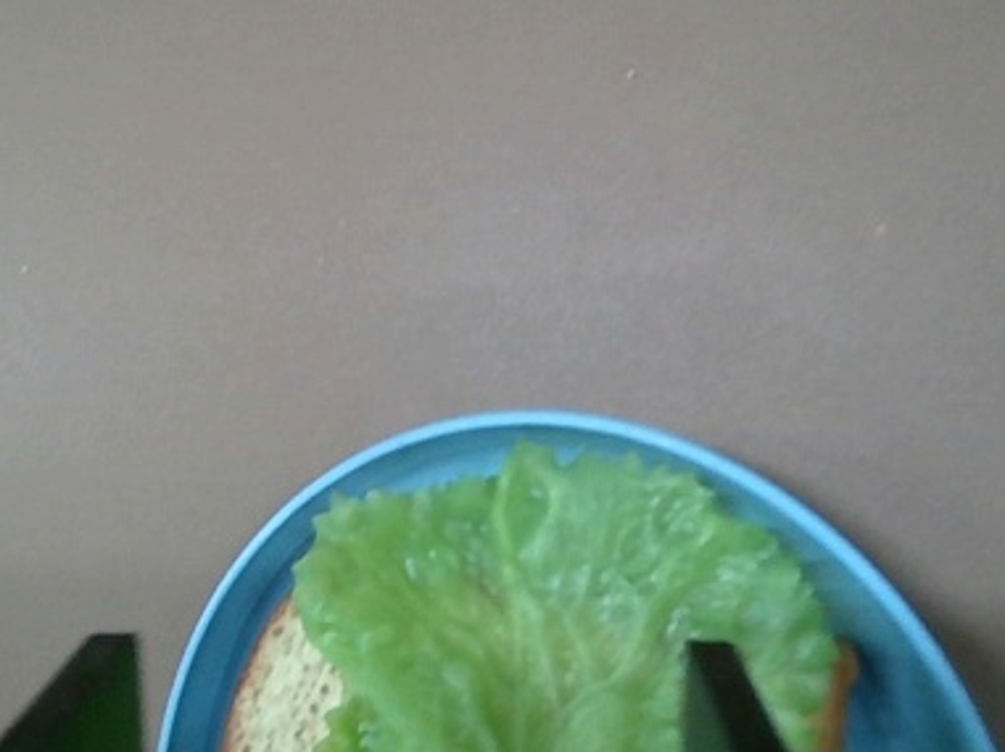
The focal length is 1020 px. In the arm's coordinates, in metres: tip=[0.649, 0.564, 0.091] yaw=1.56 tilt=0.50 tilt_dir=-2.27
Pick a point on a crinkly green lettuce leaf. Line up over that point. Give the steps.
Crinkly green lettuce leaf: at (507, 618)
Spot straight below the gripper: (536, 630)
Error right in the image ≈ -0.006 m
Error up in the image ≈ 0.002 m
Image right, in the arm's axes = (cos(yaw), sin(yaw)) = (cos(1.56), sin(1.56)) = (0.011, 1.000)
Image up, in the arm's axes = (-sin(yaw), cos(yaw)) = (-1.000, 0.011)
Move = error right × image right + error up × image up = -0.006 × (0.011, 1.000) + 0.002 × (-1.000, 0.011) = (-0.002, -0.006) m
Target = tip + move = (0.649, 0.564) + (-0.002, -0.006) = (0.647, 0.558) m
Distance to move = √((-0.002)² + (-0.006)²) = 0.006 m
Lined up before the move (within 0.02 m)? 0.006 < 0.02, so yes
